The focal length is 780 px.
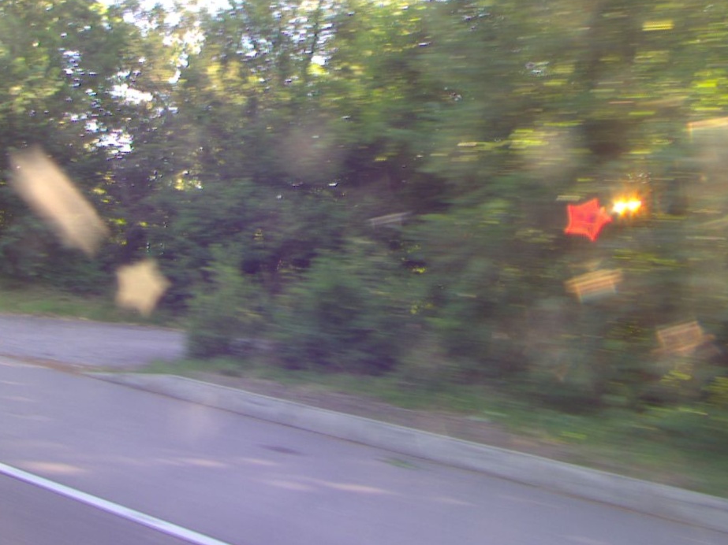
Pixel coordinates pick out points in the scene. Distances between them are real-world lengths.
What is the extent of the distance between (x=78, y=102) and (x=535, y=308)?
604 inches

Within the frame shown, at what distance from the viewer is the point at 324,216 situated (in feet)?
65.3

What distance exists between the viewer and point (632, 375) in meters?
11.2

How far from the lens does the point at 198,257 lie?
19.3 metres

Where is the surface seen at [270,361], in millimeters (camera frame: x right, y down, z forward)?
(-1490, 1357, 12171)

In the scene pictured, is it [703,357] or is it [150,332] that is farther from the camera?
[150,332]

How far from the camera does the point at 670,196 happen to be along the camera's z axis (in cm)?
859

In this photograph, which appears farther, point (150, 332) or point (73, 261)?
point (73, 261)

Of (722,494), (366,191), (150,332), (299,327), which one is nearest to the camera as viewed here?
(722,494)

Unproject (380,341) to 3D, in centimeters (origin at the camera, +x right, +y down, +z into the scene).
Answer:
(21, 104, 1228)

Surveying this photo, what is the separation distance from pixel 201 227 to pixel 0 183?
6785 mm

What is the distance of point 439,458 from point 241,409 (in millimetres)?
2758

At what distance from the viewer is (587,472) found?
8464mm

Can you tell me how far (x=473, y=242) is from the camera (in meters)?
13.3

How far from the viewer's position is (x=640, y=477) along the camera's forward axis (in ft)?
28.1

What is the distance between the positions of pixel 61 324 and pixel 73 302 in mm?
2417

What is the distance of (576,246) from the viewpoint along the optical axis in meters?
13.1

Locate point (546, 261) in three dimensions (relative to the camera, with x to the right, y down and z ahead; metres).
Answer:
(2.80, -0.16, 12.90)

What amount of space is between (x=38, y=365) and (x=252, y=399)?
4.21m

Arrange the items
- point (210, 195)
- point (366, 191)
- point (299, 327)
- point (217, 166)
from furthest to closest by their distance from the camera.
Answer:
1. point (217, 166)
2. point (366, 191)
3. point (210, 195)
4. point (299, 327)

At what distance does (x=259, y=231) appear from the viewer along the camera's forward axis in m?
19.0

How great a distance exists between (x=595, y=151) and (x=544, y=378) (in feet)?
10.1

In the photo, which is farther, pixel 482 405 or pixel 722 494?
pixel 482 405
